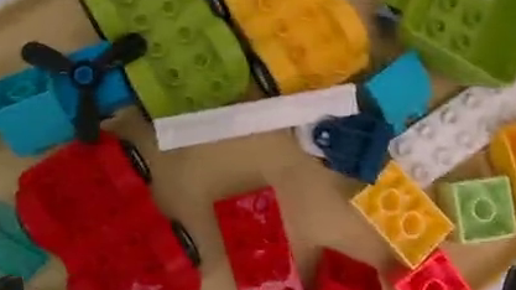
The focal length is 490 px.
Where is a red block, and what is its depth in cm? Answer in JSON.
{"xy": [269, 285], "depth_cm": 23.9}
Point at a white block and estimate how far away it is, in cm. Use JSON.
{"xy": [269, 114], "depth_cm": 22.8}
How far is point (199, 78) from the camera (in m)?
0.248
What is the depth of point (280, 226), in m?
0.243
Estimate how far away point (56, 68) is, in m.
0.237
